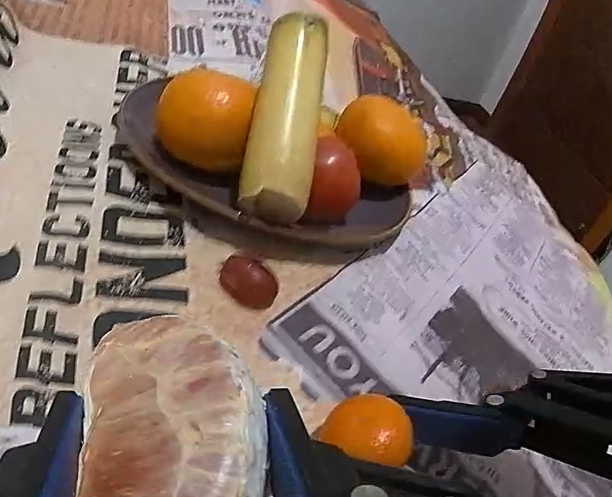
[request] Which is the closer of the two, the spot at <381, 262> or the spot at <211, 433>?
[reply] The spot at <211, 433>
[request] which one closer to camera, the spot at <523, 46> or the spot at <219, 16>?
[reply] The spot at <219, 16>
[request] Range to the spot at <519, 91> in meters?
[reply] Around 2.072 m
